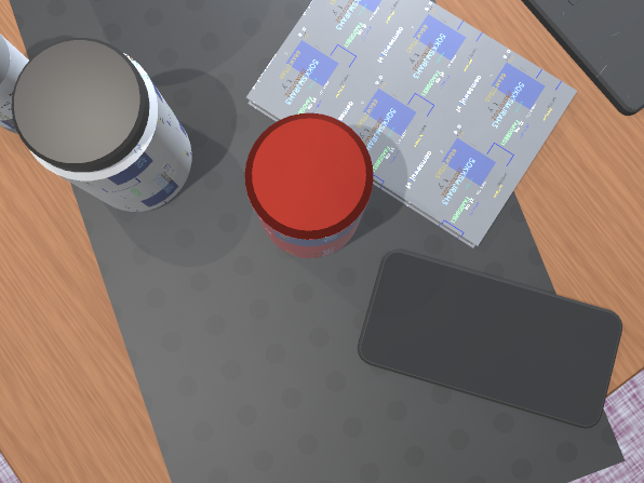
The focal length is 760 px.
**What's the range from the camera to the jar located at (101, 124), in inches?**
14.7

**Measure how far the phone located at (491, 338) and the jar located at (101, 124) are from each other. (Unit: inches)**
10.8

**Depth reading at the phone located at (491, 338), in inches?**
19.3

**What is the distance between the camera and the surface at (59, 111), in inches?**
14.7

